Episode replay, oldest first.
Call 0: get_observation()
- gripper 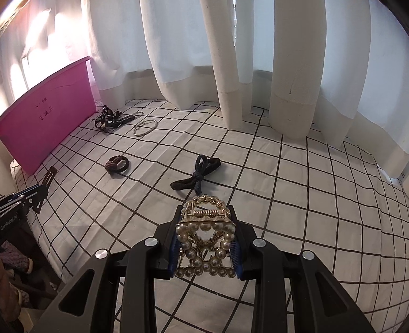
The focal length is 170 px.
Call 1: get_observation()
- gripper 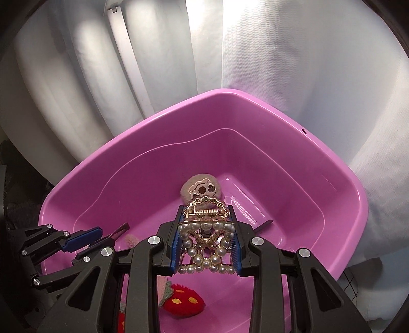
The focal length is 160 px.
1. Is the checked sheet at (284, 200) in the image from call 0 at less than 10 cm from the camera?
no
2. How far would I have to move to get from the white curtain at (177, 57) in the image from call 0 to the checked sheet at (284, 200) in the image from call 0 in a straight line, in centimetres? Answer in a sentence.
As the crow flies, the white curtain at (177, 57) in the image from call 0 to the checked sheet at (284, 200) in the image from call 0 is 31.3 cm.
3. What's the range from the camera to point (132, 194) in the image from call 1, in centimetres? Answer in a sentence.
The depth of point (132, 194) in the image from call 1 is 23.7 cm.
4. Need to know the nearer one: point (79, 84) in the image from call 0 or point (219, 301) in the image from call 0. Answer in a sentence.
Comparing how far point (79, 84) in the image from call 0 and point (219, 301) in the image from call 0 are from the camera, the nearer is point (219, 301) in the image from call 0.
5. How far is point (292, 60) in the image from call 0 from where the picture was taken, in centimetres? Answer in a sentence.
The depth of point (292, 60) in the image from call 0 is 17.6 cm.
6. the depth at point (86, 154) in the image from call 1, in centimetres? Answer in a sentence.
Relative to the camera, point (86, 154) in the image from call 1 sits at a depth of 33.4 cm.
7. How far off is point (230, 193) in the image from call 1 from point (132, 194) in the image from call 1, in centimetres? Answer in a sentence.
The Euclidean distance from point (132, 194) in the image from call 1 to point (230, 193) in the image from call 1 measures 18.7 cm.
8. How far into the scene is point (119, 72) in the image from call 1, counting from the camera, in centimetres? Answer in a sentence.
Measured from the camera, point (119, 72) in the image from call 1 is 27.3 cm away.
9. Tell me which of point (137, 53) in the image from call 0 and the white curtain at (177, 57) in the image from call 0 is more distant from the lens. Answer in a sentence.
When point (137, 53) in the image from call 0 and the white curtain at (177, 57) in the image from call 0 are compared by camera distance, the farther is point (137, 53) in the image from call 0.
